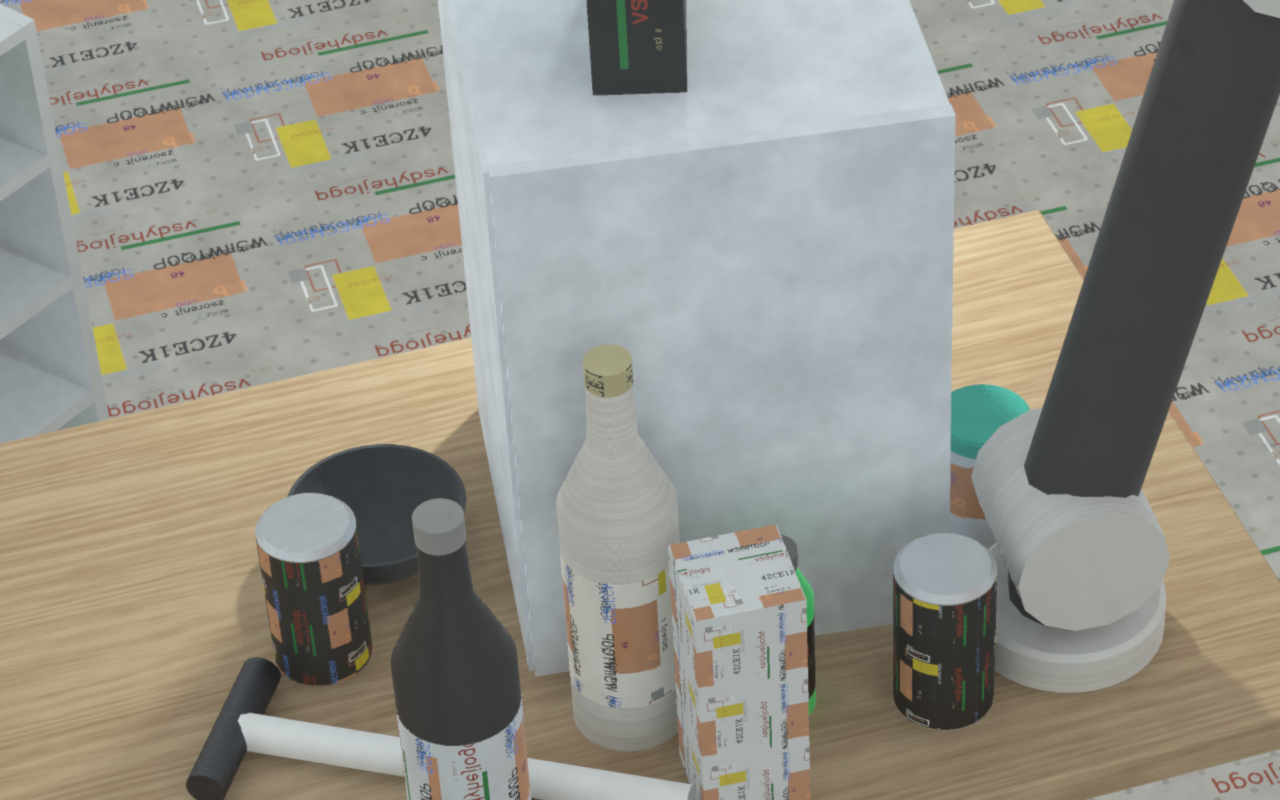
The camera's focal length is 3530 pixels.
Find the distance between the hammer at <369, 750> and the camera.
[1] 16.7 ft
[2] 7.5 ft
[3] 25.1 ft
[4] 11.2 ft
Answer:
[2]
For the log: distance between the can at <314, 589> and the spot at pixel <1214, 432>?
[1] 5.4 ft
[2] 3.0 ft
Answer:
[1]
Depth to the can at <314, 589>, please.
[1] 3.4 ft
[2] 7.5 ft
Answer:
[2]
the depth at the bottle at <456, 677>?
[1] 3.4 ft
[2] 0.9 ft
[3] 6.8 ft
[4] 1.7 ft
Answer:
[3]
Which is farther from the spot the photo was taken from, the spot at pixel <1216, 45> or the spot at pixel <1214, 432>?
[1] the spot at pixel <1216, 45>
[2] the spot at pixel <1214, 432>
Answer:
[2]
